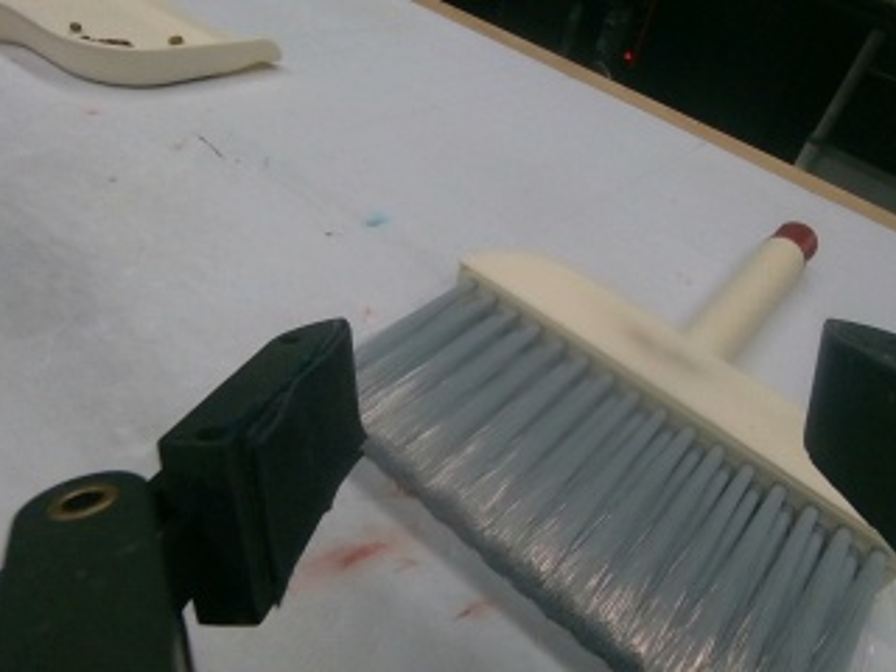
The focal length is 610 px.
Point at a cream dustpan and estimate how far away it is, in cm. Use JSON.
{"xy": [96, 49], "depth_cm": 27.4}
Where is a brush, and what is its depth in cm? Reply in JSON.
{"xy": [581, 441], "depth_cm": 17.0}
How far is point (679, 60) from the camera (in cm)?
182.8
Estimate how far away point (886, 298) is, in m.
0.31
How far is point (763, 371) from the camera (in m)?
0.24
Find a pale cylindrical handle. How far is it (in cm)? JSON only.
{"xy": [735, 315], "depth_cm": 23.4}
